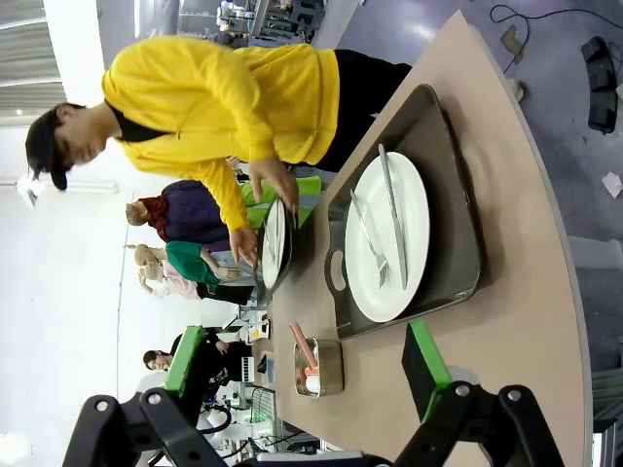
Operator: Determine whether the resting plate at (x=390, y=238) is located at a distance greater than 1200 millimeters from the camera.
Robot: no
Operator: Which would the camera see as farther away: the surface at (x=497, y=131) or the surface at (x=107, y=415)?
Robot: the surface at (x=497, y=131)
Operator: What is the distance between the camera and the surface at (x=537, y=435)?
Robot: 70 millimeters
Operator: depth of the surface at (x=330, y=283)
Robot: 756 millimeters
